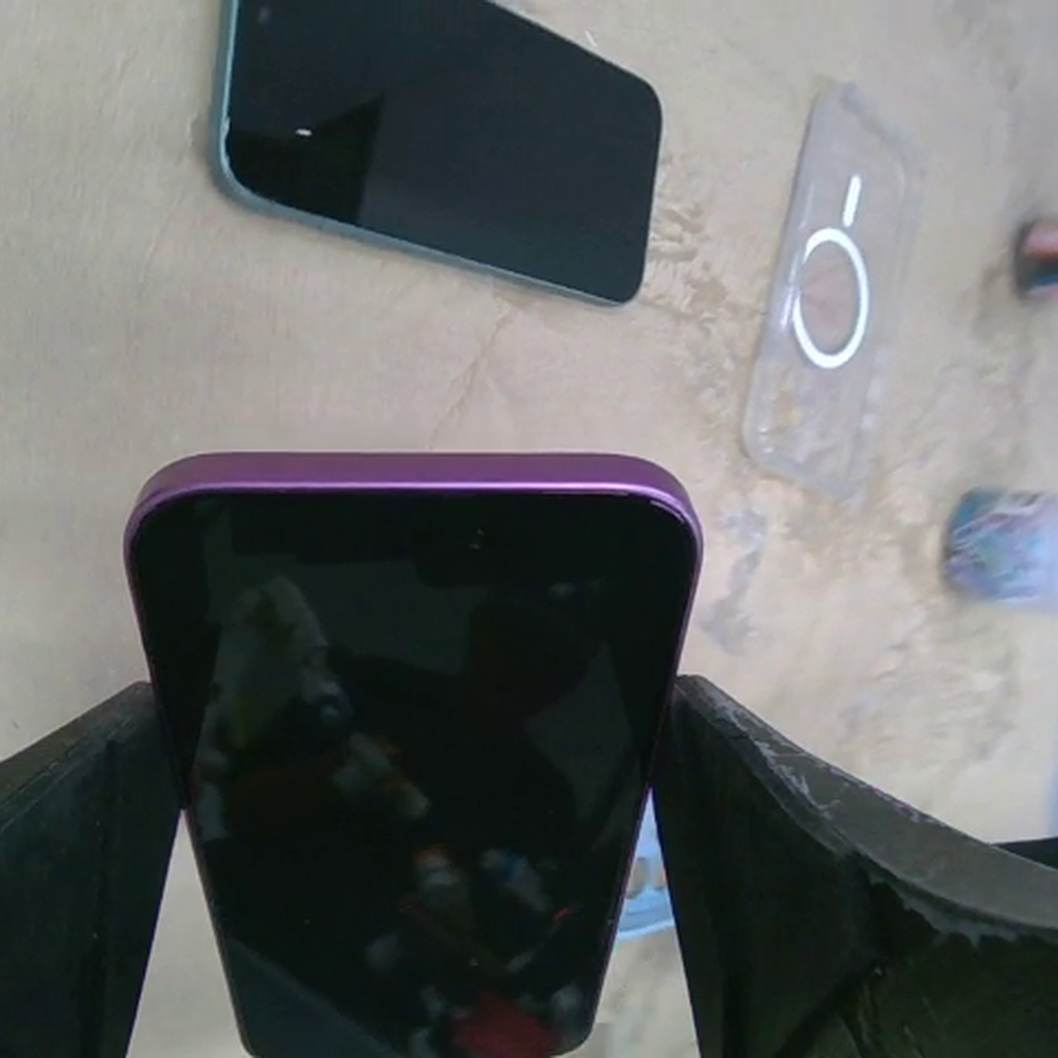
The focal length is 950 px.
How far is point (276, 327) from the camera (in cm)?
23.8
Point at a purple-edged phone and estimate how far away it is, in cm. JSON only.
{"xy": [411, 611], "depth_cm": 12.0}
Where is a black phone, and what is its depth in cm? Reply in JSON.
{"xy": [430, 131], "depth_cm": 24.9}
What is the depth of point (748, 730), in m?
0.11
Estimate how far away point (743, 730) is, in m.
0.11
